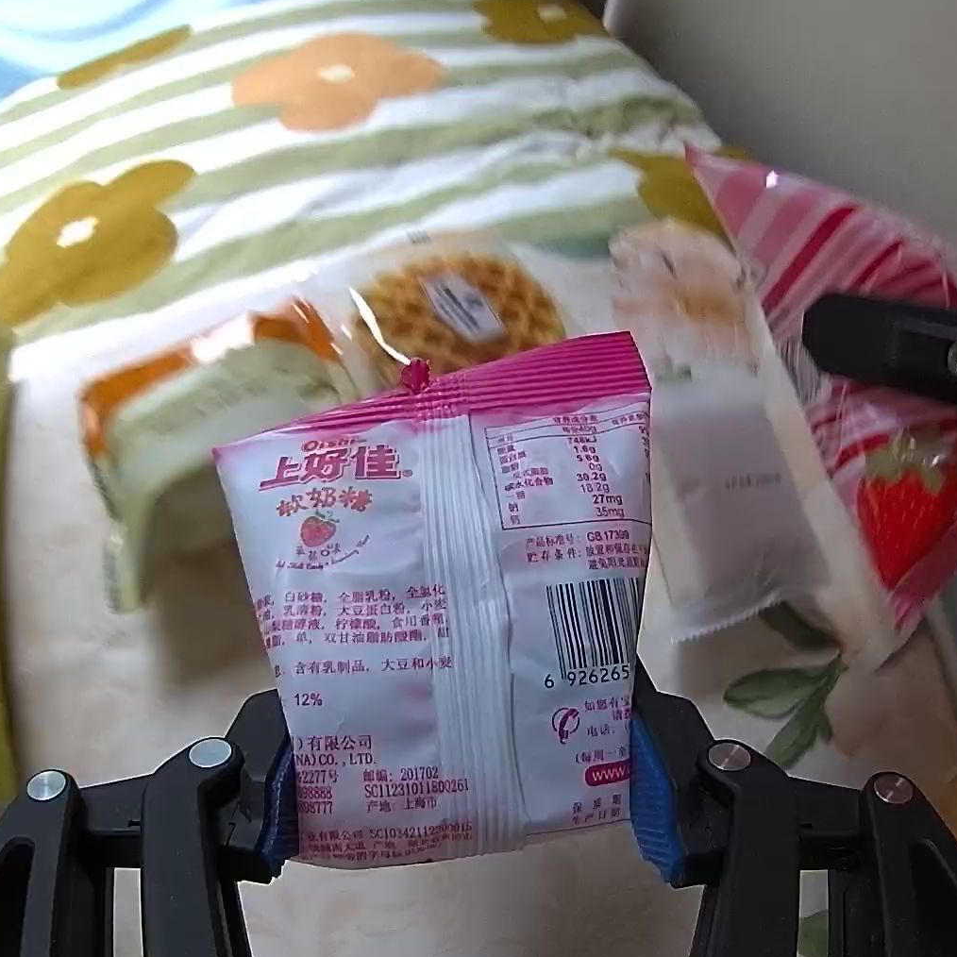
> open gripper how much for the pink-and-white strawberry milk candy packet at x=448, y=547 in centimetres? Digits only.
6.5
